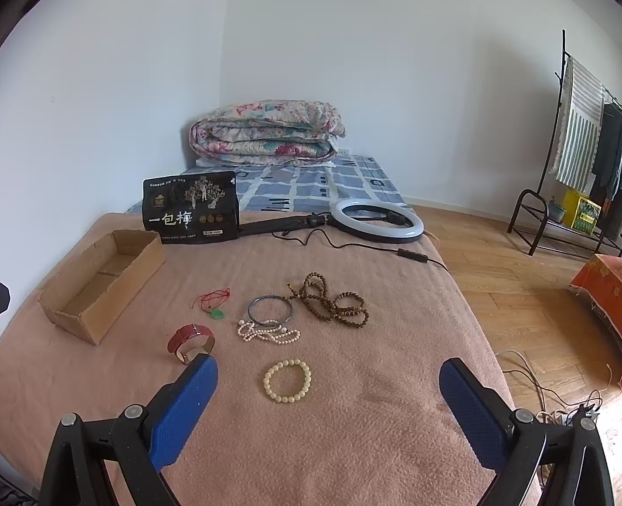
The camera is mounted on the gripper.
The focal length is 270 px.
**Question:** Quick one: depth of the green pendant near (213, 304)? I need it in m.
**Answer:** About 0.41 meters from the camera.

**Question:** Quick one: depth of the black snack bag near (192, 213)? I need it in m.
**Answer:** About 0.57 meters from the camera.

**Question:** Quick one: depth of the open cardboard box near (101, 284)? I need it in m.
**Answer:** About 0.42 meters from the camera.

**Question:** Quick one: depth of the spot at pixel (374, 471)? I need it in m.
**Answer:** About 0.20 meters from the camera.

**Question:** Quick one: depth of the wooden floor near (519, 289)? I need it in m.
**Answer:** About 1.01 meters from the camera.

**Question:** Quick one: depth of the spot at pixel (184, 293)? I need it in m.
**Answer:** About 0.43 meters from the camera.

